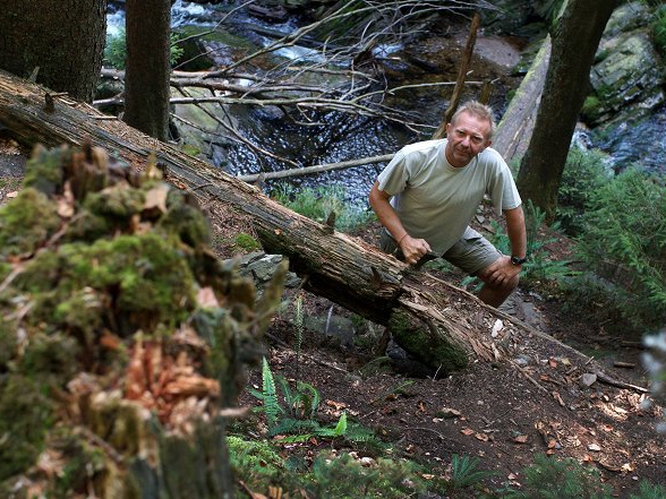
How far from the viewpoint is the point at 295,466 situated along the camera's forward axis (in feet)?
9.92

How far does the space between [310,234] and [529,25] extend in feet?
50.5

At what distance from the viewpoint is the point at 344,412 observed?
4.32 metres

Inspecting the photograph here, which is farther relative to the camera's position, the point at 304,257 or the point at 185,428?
the point at 304,257

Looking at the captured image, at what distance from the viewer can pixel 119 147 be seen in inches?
217

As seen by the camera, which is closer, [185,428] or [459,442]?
[185,428]

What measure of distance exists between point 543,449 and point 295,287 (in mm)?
2097

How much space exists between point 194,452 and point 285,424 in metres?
2.37

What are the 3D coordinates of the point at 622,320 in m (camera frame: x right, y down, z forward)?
(2.87, 0.71, 6.98)

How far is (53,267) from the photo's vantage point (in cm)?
155

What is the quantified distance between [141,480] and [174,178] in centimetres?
430

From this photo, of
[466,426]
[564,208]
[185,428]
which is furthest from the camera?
[564,208]

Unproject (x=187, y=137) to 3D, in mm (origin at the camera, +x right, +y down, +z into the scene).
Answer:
(-2280, -1757, 11114)

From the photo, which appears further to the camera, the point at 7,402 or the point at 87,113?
the point at 87,113

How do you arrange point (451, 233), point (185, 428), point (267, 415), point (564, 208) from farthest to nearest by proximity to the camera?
point (564, 208) → point (451, 233) → point (267, 415) → point (185, 428)

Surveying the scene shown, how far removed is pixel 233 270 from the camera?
176 centimetres

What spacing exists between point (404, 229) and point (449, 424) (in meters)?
1.76

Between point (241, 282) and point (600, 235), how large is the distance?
590cm

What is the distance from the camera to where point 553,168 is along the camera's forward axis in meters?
8.88

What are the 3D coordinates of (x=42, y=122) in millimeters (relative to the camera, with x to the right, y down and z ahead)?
(-2311, -1009, 5657)

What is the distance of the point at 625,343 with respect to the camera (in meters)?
6.72

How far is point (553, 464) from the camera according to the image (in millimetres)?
3592

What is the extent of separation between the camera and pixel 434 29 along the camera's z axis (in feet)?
58.9
